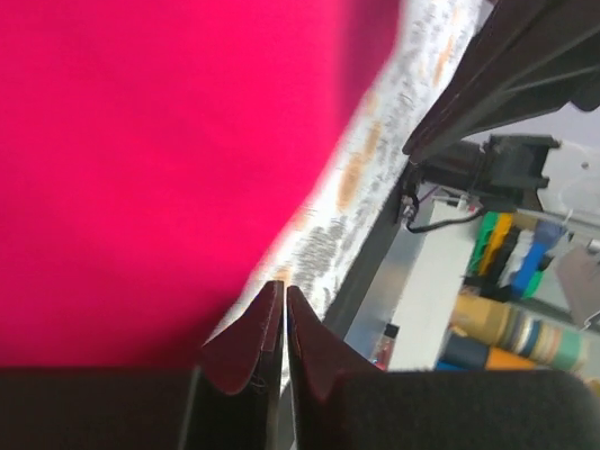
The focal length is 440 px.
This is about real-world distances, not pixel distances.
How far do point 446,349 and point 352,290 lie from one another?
211.2 centimetres

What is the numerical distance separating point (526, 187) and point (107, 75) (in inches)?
19.13

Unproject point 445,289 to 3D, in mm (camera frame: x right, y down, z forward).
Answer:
(848, 379, 2593)

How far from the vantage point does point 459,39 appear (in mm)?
561

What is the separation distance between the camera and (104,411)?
0.100 feet

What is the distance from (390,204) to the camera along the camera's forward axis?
1.557 feet

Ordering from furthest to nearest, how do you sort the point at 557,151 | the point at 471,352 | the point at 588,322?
the point at 471,352 → the point at 588,322 → the point at 557,151

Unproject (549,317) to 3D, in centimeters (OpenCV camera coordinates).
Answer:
(145.8, 54.2, 258.4)

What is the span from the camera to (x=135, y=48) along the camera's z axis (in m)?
0.103

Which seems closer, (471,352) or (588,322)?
(588,322)

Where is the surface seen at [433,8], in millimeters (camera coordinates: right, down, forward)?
(112, -182, 378)

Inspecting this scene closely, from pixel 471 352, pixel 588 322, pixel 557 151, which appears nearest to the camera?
pixel 557 151

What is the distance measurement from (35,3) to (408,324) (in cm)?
253.6

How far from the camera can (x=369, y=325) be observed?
644 millimetres

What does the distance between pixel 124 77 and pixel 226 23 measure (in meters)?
0.041

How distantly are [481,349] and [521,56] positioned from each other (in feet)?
8.210

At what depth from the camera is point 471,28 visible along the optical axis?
62.5cm

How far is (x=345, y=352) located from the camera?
0.086 meters

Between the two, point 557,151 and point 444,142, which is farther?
point 557,151

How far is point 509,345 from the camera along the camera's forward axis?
2.415 meters

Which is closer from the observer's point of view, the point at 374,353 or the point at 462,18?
the point at 462,18

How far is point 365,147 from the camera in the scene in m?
0.316

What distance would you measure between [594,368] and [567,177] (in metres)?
2.707
